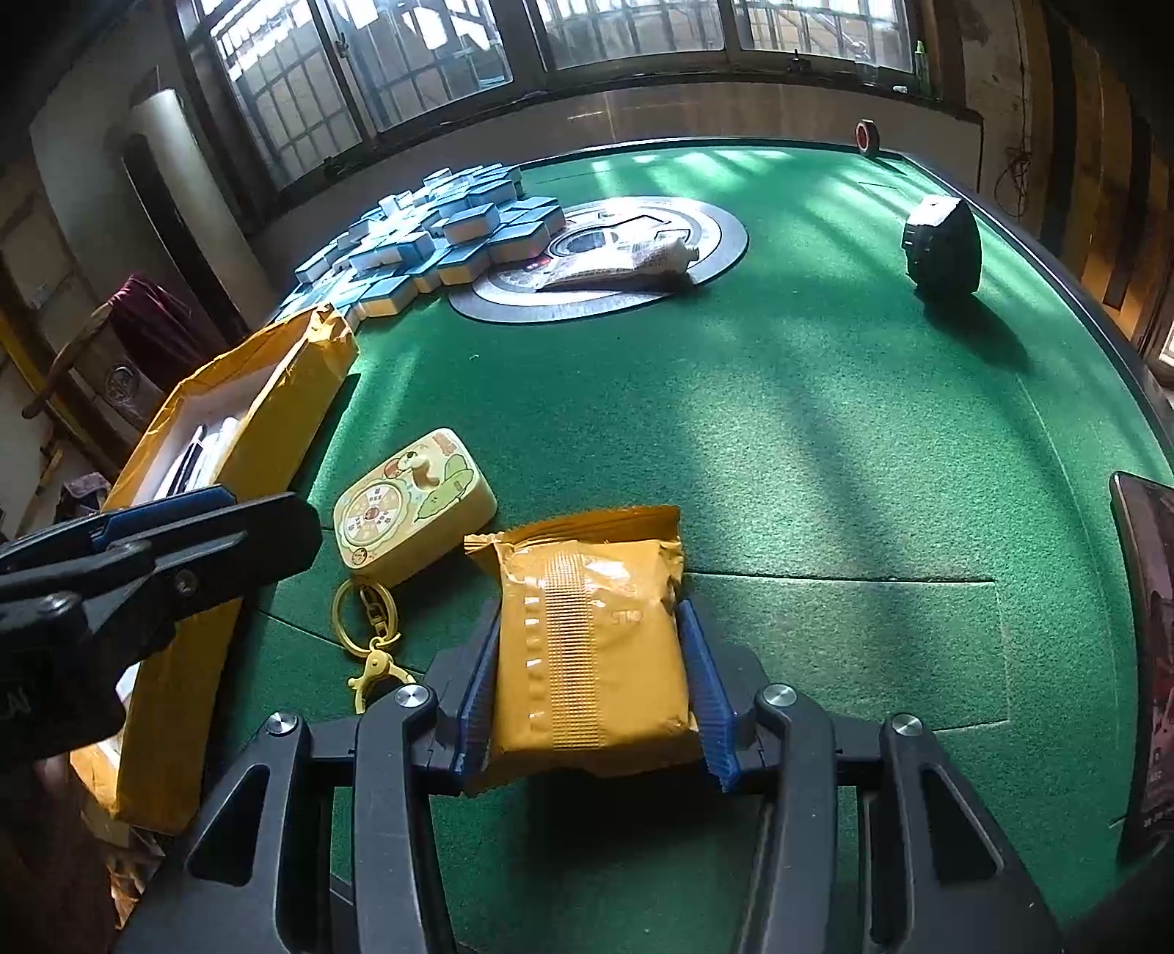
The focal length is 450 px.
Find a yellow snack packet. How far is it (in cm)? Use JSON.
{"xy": [593, 690], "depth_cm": 9.4}
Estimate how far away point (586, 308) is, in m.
0.245
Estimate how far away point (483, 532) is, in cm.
16.6
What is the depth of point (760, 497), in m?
0.149
